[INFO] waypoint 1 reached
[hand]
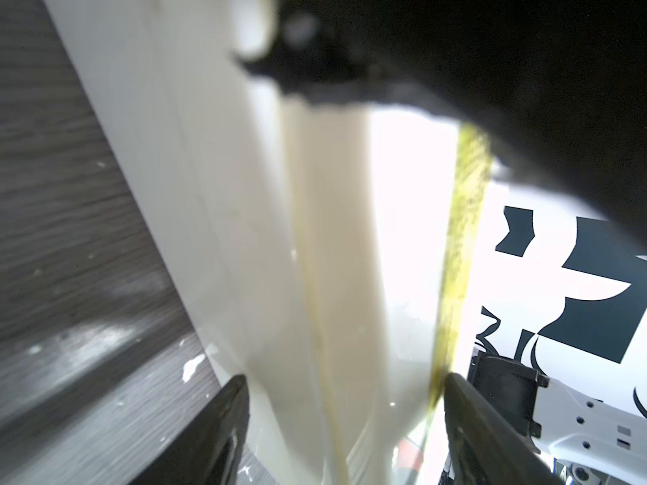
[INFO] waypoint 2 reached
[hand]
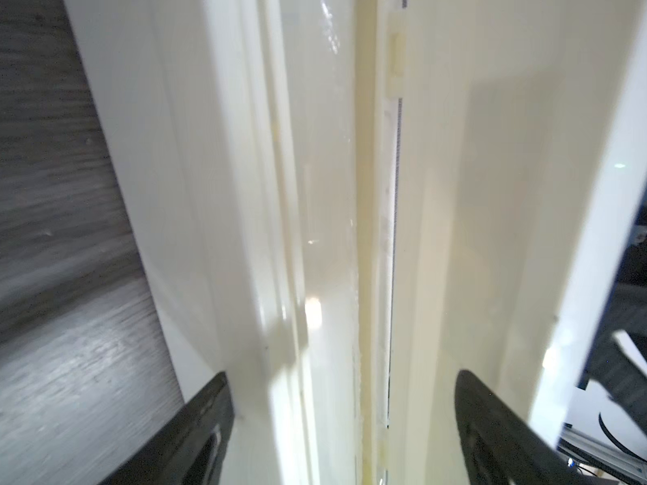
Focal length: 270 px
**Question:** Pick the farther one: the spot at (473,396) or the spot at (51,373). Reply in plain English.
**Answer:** The spot at (51,373) sits farther back.

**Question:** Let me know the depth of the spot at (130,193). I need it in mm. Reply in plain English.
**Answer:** Its depth is about 105 millimetres.

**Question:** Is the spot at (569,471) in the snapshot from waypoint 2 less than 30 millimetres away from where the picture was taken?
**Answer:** no

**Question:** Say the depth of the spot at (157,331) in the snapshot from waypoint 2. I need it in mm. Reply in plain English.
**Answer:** Somewhere near 131 millimetres.

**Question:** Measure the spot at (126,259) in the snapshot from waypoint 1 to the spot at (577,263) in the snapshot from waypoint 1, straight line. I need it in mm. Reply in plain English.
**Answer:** Around 674 millimetres, point to point.

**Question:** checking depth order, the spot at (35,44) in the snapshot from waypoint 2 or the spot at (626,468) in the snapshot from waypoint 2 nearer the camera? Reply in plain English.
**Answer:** The spot at (35,44) in the snapshot from waypoint 2 is nearer the lens.

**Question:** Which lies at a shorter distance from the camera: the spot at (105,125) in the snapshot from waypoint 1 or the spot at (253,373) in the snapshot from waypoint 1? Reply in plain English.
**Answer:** Going with the spot at (105,125) in the snapshot from waypoint 1.

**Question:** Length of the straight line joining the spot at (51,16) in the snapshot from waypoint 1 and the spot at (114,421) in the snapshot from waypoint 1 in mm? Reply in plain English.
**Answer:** Estimated: 109 millimetres.

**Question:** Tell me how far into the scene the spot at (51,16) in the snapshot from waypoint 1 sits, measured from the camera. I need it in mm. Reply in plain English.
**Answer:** 64 millimetres from the camera.

